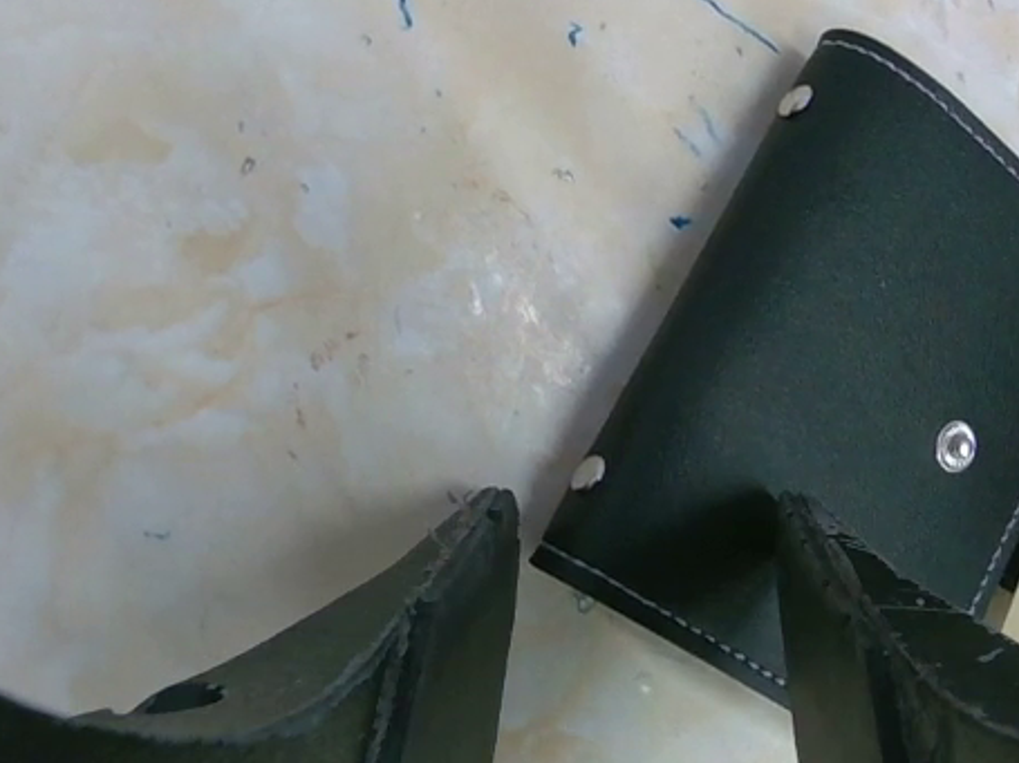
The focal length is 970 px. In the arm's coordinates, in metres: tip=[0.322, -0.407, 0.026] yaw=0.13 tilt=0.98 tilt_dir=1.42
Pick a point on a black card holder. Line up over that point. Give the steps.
Black card holder: at (892, 314)
Going straight down, the gripper lands at: (640, 516)
Gap right in the picture ~ 0.045 m
Gap up in the picture ~ 0.032 m
Picture right, in the arm's axes = (cos(yaw), sin(yaw)) = (cos(0.13), sin(0.13)) = (0.992, 0.130)
Picture up, in the arm's axes = (-sin(yaw), cos(yaw)) = (-0.130, 0.992)
Move = gap right * picture right + gap up * picture up = 0.045 * (0.992, 0.130) + 0.032 * (-0.130, 0.992) = (0.040, 0.038) m
New position = tip + move = (0.322, -0.407) + (0.040, 0.038) = (0.362, -0.369) m
Distance to move = sqrt(0.040**2 + 0.038**2) = 0.055 m
Lined up before the move (within 0.02 m)? 0.055 >= 0.02, so no
